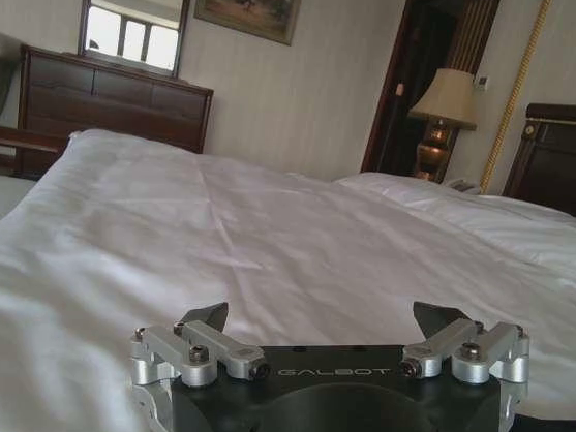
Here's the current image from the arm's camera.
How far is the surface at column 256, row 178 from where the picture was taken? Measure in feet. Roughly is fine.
4 feet
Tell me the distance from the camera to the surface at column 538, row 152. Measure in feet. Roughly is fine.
7 feet
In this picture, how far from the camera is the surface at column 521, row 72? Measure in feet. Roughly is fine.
8 feet
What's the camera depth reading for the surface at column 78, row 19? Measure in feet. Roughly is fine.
9 feet
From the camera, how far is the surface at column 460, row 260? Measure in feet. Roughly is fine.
3 feet
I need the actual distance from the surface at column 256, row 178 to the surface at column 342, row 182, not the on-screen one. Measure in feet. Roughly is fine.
2 feet
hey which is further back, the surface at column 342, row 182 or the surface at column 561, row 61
the surface at column 561, row 61
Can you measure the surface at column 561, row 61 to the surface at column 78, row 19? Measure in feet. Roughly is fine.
10 feet
